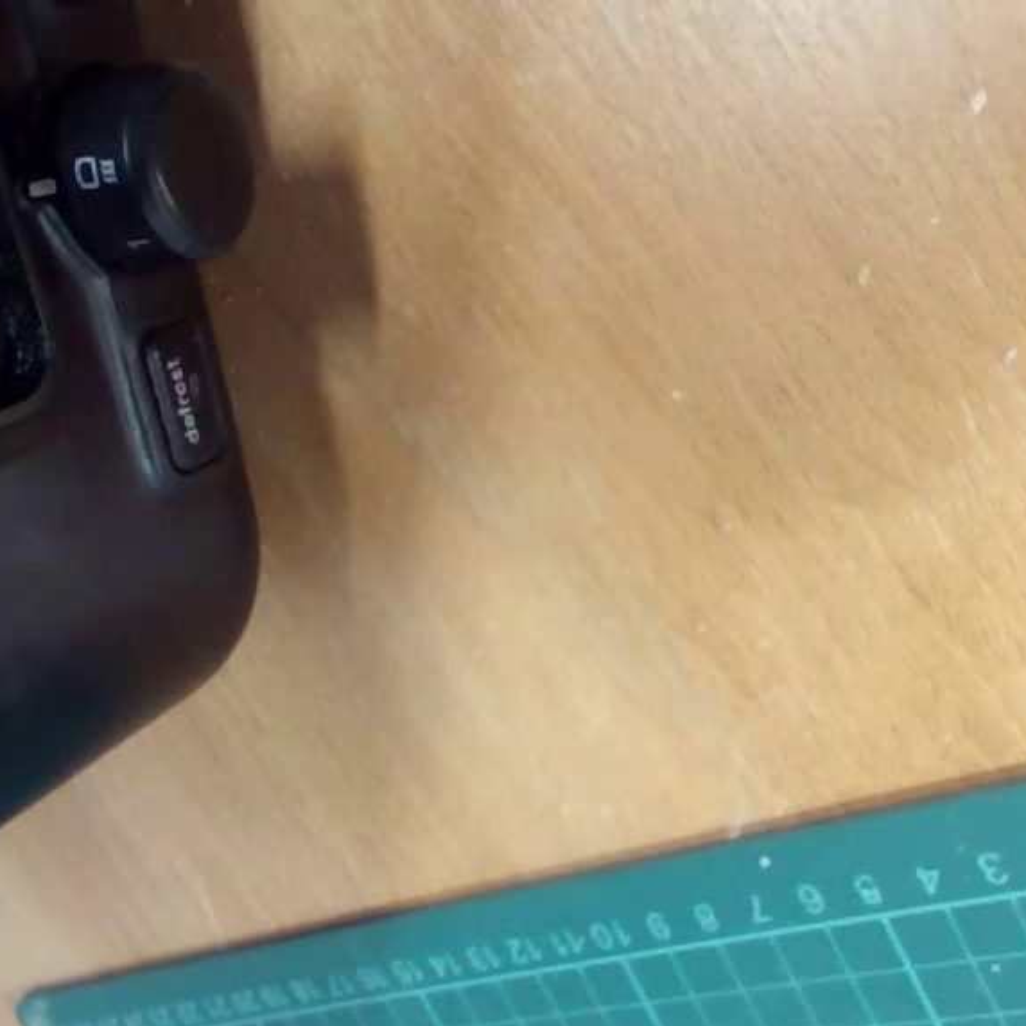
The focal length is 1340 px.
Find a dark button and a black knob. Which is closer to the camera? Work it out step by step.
Dark button: at (178, 352), depth ≈ 28.1 cm
Black knob: at (153, 149), depth ≈ 24.5 cm
Compare the depths: 24.5 < 28.1
Answer: black knob
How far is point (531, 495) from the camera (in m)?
0.313
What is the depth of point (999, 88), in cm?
23.3
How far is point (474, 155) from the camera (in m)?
0.285
